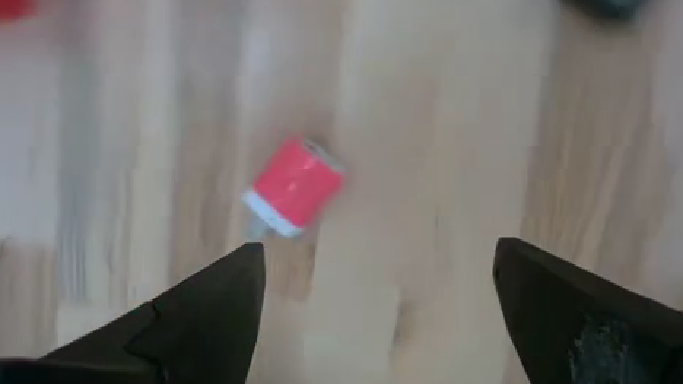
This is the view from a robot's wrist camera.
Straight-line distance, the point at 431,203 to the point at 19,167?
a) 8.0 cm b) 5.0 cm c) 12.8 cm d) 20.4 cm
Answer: d
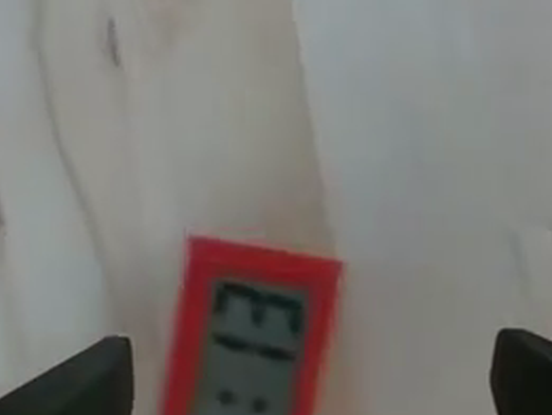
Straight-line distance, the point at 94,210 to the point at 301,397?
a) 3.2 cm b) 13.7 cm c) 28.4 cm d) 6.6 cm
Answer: d
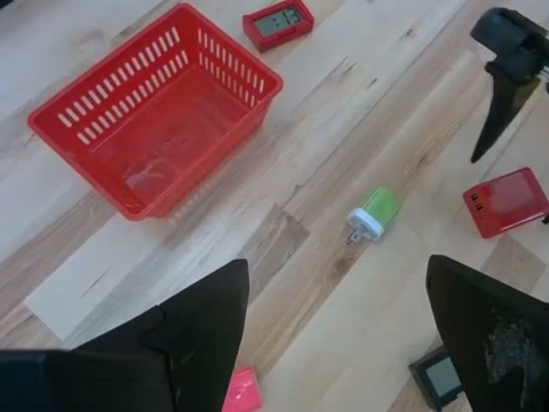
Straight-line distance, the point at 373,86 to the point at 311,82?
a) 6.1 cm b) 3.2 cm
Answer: a
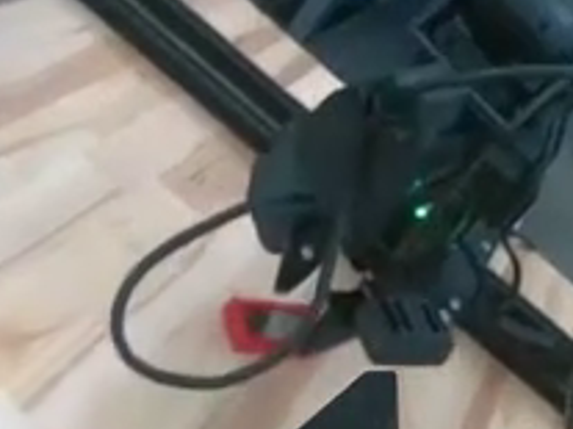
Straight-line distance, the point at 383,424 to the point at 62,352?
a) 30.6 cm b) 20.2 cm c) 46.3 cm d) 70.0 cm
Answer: c
